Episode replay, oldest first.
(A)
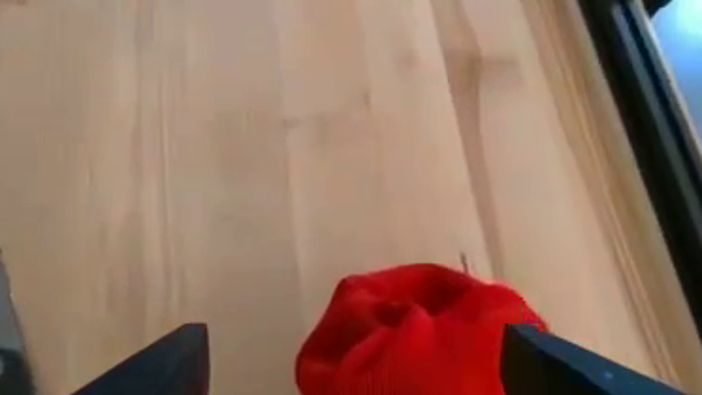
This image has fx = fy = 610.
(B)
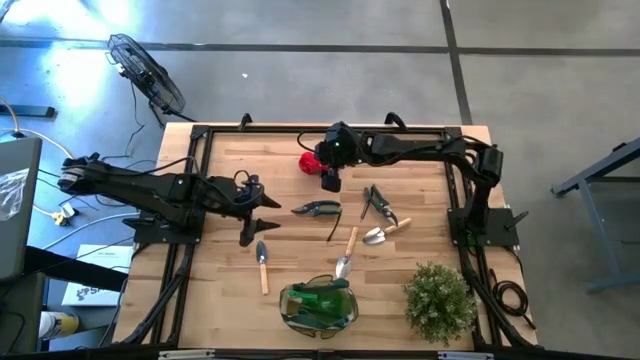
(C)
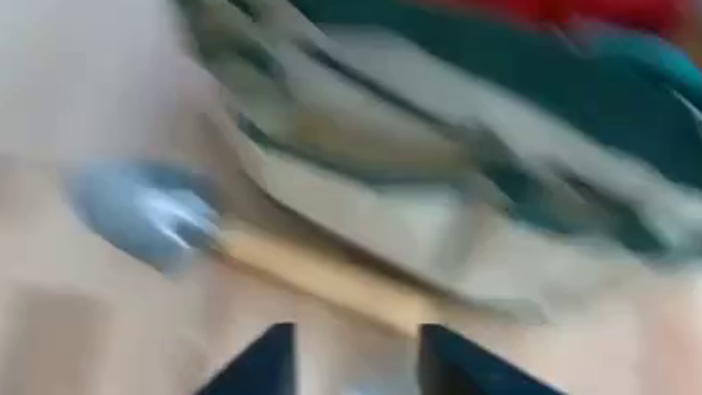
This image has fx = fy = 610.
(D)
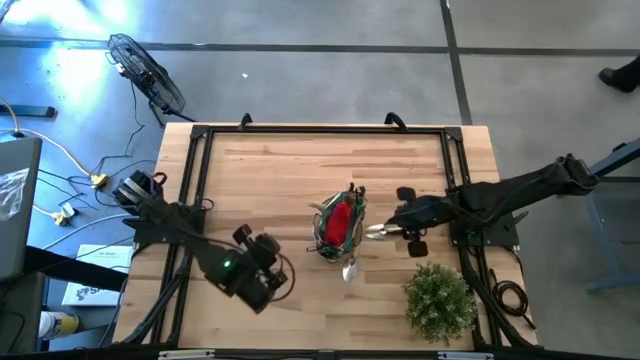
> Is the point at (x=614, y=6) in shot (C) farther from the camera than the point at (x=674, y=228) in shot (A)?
No.
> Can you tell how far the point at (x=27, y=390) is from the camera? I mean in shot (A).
7.8 inches.
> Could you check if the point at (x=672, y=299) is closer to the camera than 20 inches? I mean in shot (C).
Yes.
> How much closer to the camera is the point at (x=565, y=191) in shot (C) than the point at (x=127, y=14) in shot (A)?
4.5 inches.
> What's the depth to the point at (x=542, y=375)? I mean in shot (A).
3.6 inches.
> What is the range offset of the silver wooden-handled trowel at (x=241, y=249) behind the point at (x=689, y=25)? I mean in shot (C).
3.5 inches.
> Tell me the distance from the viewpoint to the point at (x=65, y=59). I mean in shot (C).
11.9 inches.
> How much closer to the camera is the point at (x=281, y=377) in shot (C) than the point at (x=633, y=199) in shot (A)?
9.1 inches.
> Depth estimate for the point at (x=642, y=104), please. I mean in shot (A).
13.0 inches.
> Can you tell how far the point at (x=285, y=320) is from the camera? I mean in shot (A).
9.5 inches.
